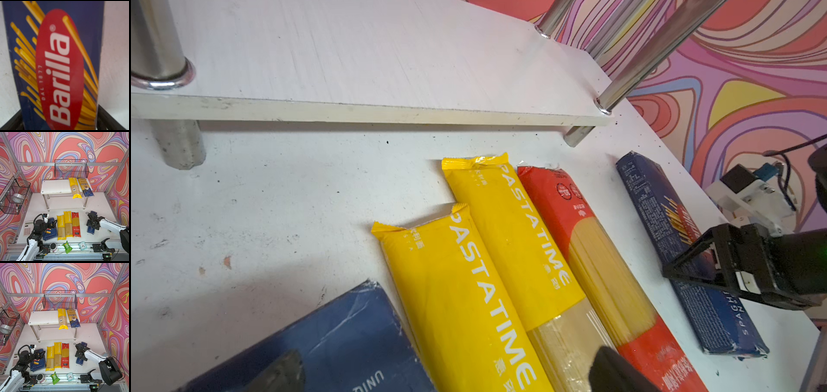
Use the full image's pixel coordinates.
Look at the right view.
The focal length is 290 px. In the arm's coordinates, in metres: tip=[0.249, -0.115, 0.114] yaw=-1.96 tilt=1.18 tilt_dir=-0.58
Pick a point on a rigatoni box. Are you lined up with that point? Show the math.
Rigatoni box: pixel (342, 375)
Going straight down, the gripper lands at: (407, 386)
Offset right in the image ~ -0.027 m
Offset up in the image ~ 0.002 m
Image right, in the arm's axes = (cos(yaw), sin(yaw)) = (cos(-1.96), sin(-1.96)) = (-0.379, -0.925)
Image up, in the arm's axes = (-sin(yaw), cos(yaw)) = (0.925, -0.379)
Move = offset right * image right + offset up * image up = -0.027 * (-0.379, -0.925) + 0.002 * (0.925, -0.379) = (0.012, 0.024) m
New position = tip + move = (0.249, -0.115) + (0.012, 0.024) = (0.261, -0.091) m
Distance to move = sqrt(0.012**2 + 0.024**2) = 0.027 m
Lined up (within 0.02 m)? 0.027 >= 0.02, so no
